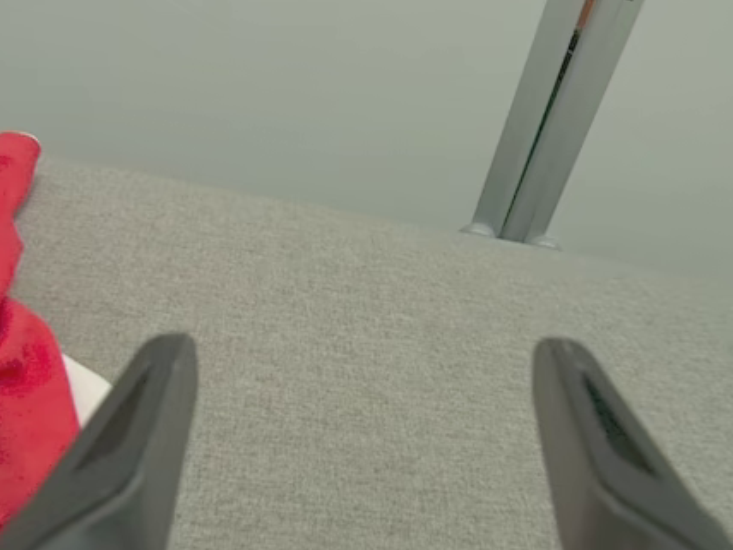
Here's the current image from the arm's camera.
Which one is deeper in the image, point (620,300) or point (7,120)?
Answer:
Point (7,120).
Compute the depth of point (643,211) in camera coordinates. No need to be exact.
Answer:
Approximately 32 in.
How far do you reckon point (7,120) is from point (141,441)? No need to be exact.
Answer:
Approximately 28 in.
